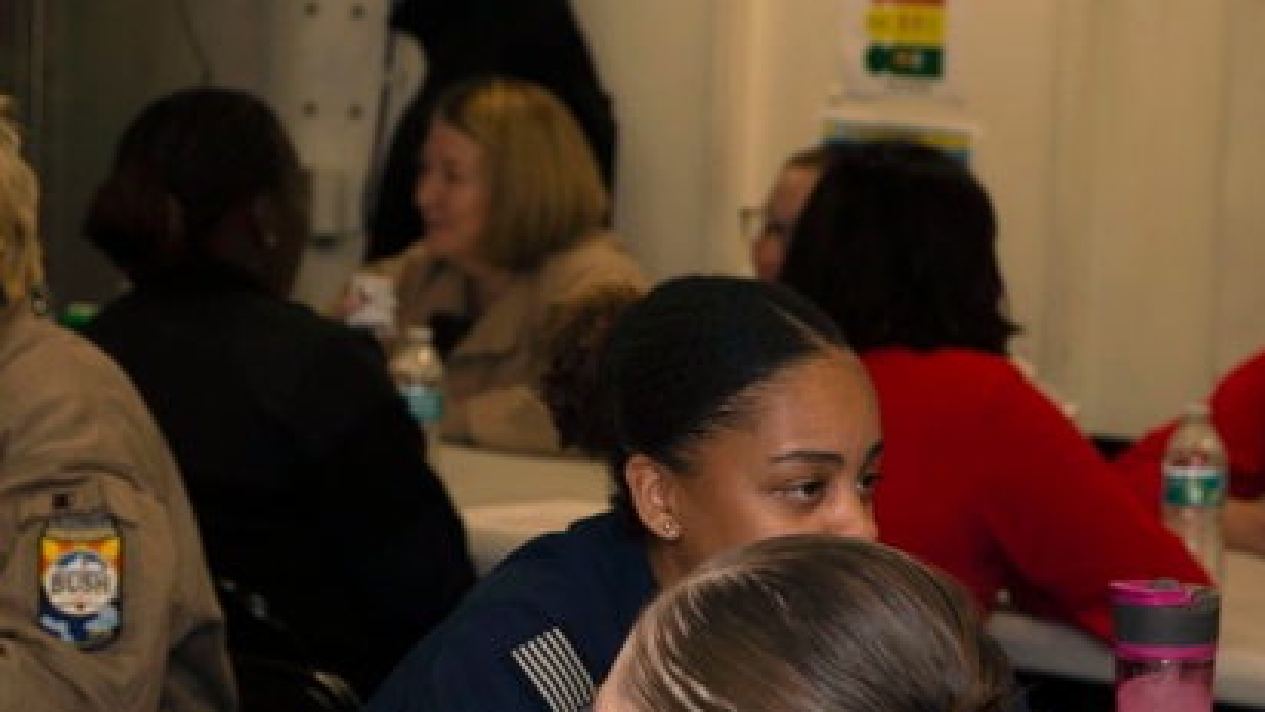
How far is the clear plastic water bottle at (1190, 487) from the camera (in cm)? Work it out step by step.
Opposite edges: (1206, 405), (1206, 572)
Real size ~ 23.5 cm
Apparent size = 572 - 405 = 167 px
Focal length ~ 3580 px
Distance from the camera = focal length * real size / apparent size = 3580 * 23.5 / 167 = 503.8 cm
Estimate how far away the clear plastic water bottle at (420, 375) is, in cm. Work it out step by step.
Opposite edges: (408, 325), (430, 438)
Real size ~ 19.9 cm
Apparent size = sqrt((430 - 408)**2 + (438 - 325)**2) = 115 px
Distance from the camera = focal length * real size / apparent size = 3580 * 19.9 / 115 = 619.5 cm
